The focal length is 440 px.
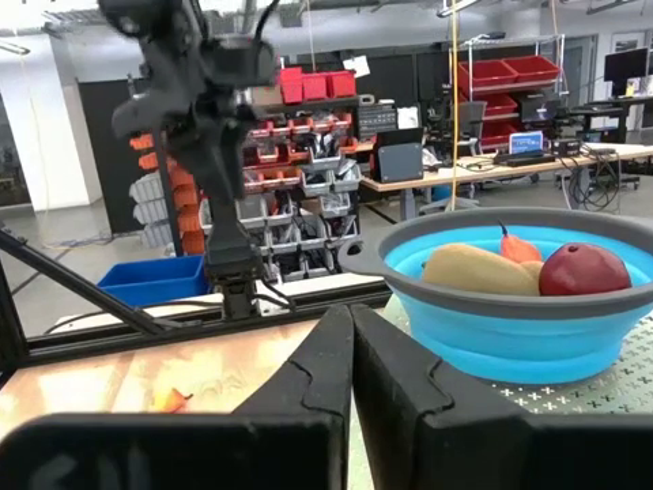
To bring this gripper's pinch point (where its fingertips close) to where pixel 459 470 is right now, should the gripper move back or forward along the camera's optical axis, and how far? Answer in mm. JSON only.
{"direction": "back", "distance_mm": 62}

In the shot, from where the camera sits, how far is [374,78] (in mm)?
4863

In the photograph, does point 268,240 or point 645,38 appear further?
point 645,38

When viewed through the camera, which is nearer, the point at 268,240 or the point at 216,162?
the point at 216,162

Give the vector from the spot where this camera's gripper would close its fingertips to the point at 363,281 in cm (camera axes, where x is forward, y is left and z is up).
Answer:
(74.5, -6.6, -5.0)

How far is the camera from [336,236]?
8.024 feet

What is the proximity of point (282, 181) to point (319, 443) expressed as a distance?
2292 mm

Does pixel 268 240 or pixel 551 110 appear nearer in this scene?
pixel 268 240

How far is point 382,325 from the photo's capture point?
9.1 cm

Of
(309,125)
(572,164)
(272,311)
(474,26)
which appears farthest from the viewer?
(474,26)

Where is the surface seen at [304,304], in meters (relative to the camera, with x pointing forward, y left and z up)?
(0.774, 0.041, -0.104)

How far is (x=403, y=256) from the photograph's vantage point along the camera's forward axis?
0.38m

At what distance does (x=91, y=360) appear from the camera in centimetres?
67.2

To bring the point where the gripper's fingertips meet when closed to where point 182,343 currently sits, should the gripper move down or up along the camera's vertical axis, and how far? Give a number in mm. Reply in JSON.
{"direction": "down", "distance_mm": 141}

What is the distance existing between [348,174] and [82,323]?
1730 mm

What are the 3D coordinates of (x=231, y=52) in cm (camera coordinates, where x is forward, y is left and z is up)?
(38.0, 8.3, 16.8)

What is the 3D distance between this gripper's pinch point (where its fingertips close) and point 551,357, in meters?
0.20

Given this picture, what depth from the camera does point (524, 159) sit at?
2586mm

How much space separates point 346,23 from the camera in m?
4.95

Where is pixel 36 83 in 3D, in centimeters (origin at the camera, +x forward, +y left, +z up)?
(460.8, 317.2, 176.0)

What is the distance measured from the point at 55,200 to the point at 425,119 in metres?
4.27

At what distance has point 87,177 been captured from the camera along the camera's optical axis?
16.011 feet

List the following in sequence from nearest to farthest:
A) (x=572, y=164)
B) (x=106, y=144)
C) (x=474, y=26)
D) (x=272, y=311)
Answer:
(x=272, y=311)
(x=572, y=164)
(x=106, y=144)
(x=474, y=26)

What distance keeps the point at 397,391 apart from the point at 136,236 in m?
4.69

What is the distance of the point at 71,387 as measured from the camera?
0.60 meters

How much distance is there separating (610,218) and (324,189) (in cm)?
199.3

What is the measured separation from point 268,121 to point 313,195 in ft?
1.46
